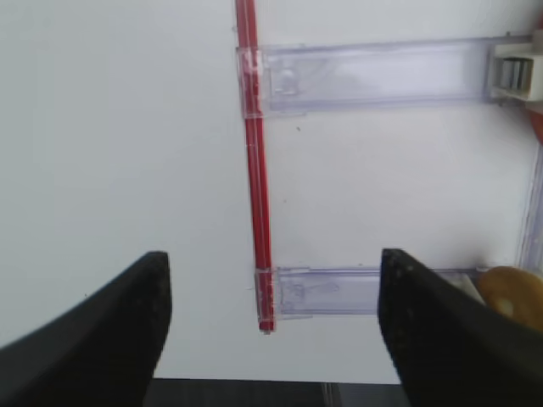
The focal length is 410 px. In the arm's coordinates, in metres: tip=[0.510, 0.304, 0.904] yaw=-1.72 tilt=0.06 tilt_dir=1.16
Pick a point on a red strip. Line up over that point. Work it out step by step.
Red strip: pixel (243, 33)
Where the gripper would land: (285, 151)
Gap right in the image ≈ -0.023 m
Gap up in the image ≈ 0.066 m
Image right, in the arm's axes = (cos(yaw), sin(yaw)) = (cos(-1.72), sin(-1.72)) = (-0.149, -0.989)
Image up, in the arm's axes = (-sin(yaw), cos(yaw)) = (0.989, -0.149)
Move = gap right × image right + gap up × image up = -0.023 × (-0.149, -0.989) + 0.066 × (0.989, -0.149) = (0.069, 0.013) m
New position = tip + move = (0.510, 0.304) + (0.069, 0.013) = (0.579, 0.317) m
Length of the move = √(0.069² + 0.013²) = 0.070 m
Already lined up (within 0.02 m)? 0.070 ≥ 0.02, so no
